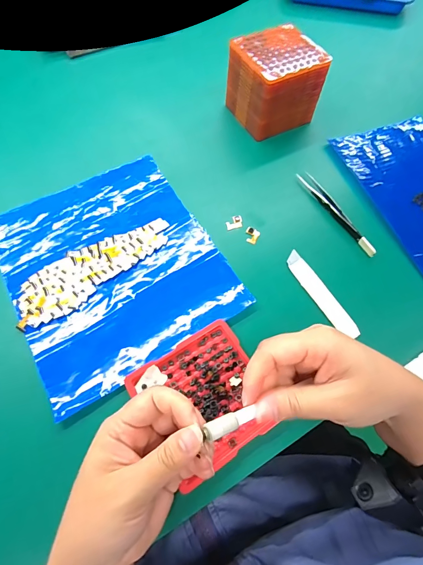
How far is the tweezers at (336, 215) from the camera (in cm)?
36.3
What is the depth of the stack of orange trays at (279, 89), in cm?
40.4
